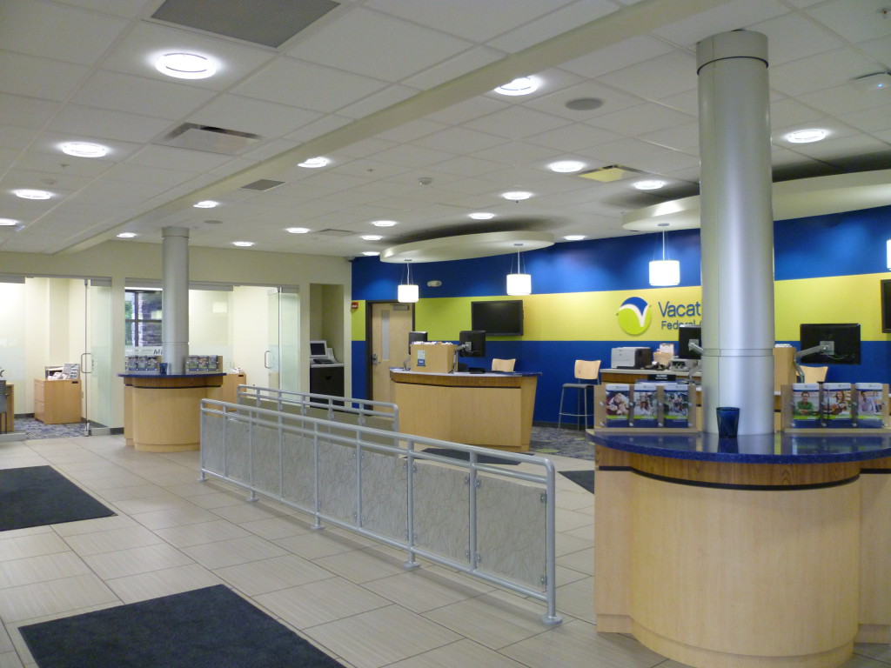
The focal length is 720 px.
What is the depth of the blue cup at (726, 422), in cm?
366.0
